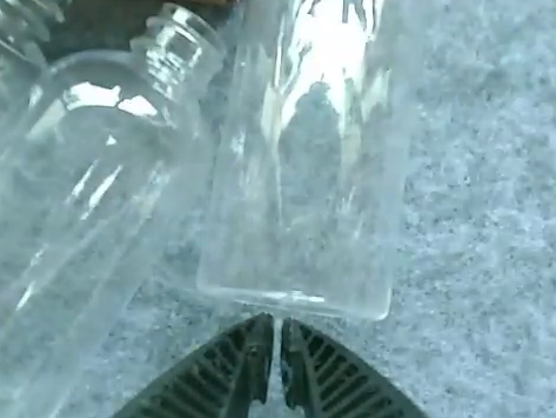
i need the depth for pixel (259,66)
Measure in centimeters.

14.7 cm.

Depth estimate for pixel (368,81), please. Measure in centimeters.

14.5 cm.

Which one is less deep in the scene, pixel (297,399) or pixel (337,196)?

Pixel (297,399).

Tell me whether pixel (515,211) is closer to the camera than pixel (232,402).

No.

How far off is pixel (288,11) from whoever took this picture (centimeters)?

15.0 cm.

